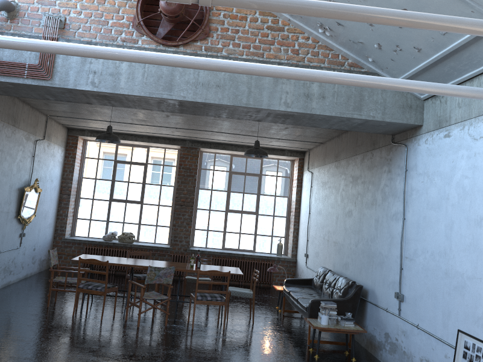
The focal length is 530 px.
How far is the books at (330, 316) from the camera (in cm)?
829.2
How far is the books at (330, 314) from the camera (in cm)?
829.6
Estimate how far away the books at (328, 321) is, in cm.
826.6
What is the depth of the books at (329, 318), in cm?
827.0
